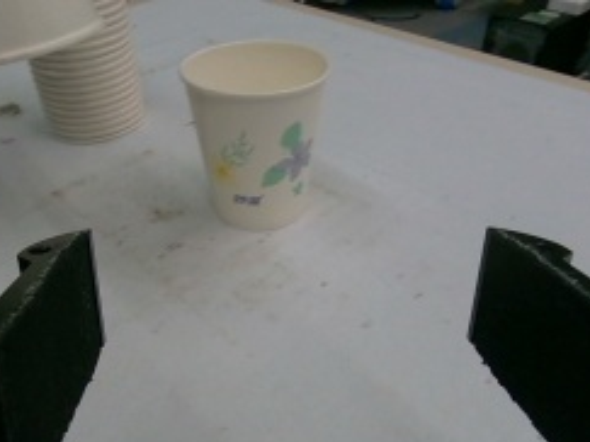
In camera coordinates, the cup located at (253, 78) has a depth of 286 mm.
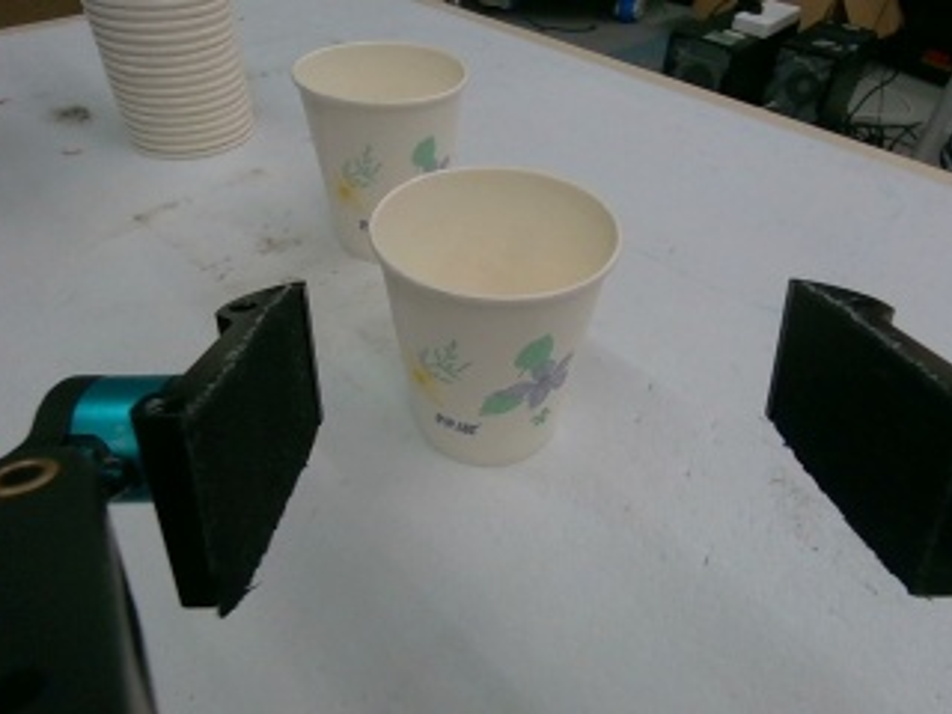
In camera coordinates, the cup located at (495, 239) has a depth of 223 mm.
